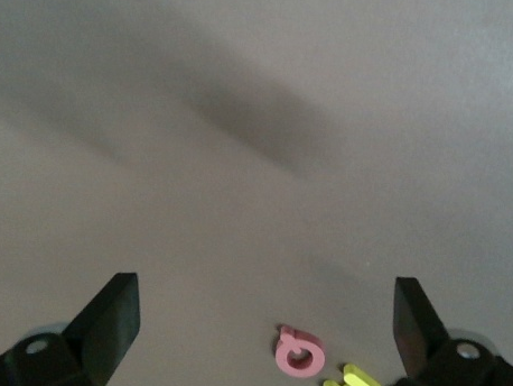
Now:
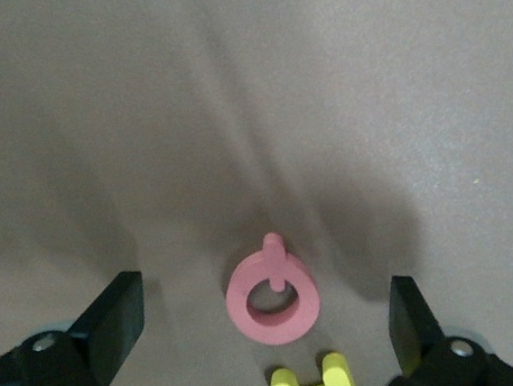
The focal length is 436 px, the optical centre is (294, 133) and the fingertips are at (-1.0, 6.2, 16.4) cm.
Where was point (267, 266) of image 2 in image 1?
[288, 344]
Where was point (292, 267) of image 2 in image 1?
[302, 341]
